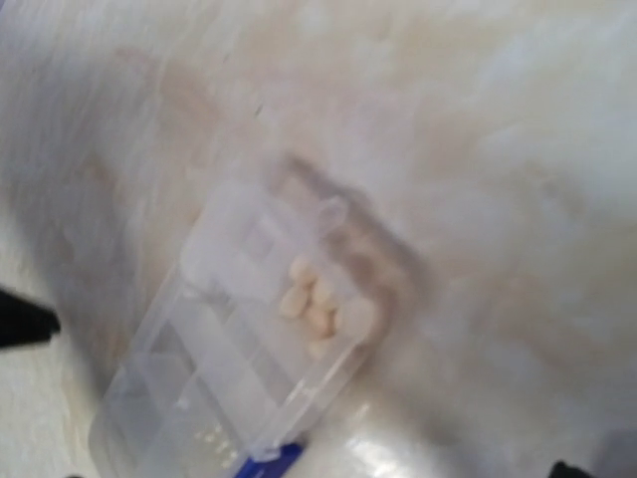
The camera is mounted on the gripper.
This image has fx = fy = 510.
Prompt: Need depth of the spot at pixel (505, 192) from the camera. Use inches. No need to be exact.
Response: ~5 inches

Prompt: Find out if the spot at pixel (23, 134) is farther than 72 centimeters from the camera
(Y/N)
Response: N

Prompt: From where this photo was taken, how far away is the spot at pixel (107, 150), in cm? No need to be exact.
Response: ~25 centimeters

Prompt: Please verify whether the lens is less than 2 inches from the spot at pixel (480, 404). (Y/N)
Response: N

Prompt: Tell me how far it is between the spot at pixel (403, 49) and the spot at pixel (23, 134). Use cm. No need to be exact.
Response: ~34 centimeters

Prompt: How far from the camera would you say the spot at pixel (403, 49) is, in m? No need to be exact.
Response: ~0.14 meters

